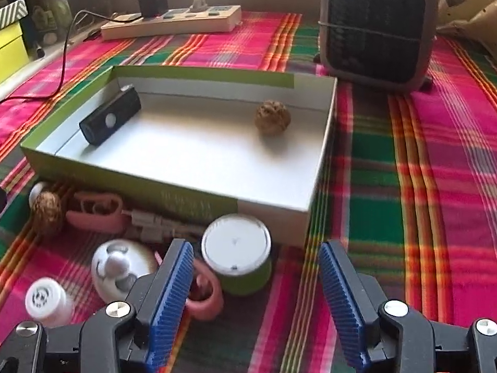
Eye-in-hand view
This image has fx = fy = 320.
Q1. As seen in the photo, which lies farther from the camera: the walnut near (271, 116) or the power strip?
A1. the power strip

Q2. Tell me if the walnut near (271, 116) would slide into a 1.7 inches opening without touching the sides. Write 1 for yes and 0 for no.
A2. 1

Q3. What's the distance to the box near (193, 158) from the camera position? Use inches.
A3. approx. 9.7 inches

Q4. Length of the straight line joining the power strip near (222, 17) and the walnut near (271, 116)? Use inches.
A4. approx. 11.4 inches

